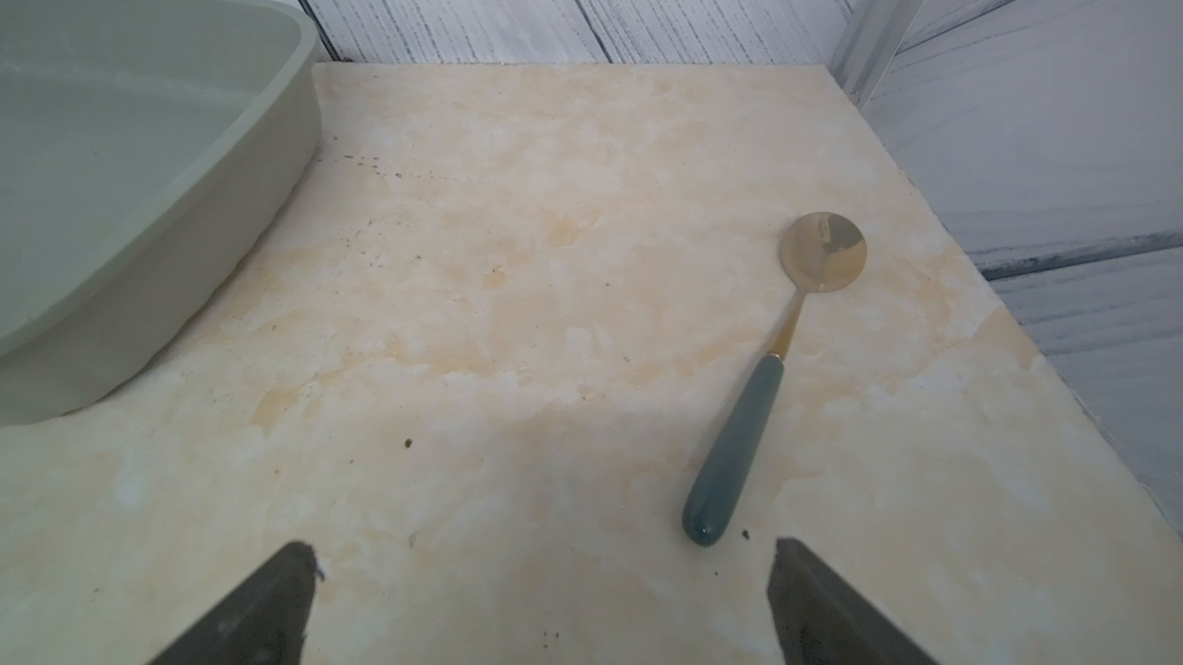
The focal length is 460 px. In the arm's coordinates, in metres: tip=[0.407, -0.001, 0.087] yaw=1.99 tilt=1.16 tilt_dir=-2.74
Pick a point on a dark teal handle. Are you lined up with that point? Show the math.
Dark teal handle: pixel (740, 441)
Spot straight below the gripper: (541, 608)
Gap right in the picture: about 0.077 m
Gap up in the picture: about 0.051 m
Picture right, in the arm's axes = (cos(yaw), sin(yaw)) = (cos(1.99), sin(1.99)) = (-0.407, 0.913)
Picture up, in the arm's axes = (-sin(yaw), cos(yaw)) = (-0.913, -0.407)
Move = gap right * picture right + gap up * picture up = 0.077 * (-0.407, 0.913) + 0.051 * (-0.913, -0.407) = (-0.078, 0.050) m
Target = tip + move = (0.407, -0.001) + (-0.078, 0.050) = (0.329, 0.049) m
Distance to move = sqrt((-0.078)^2 + 0.050^2) = 0.093 m
Lined up (within 0.02 m)? 0.093 >= 0.02, so no
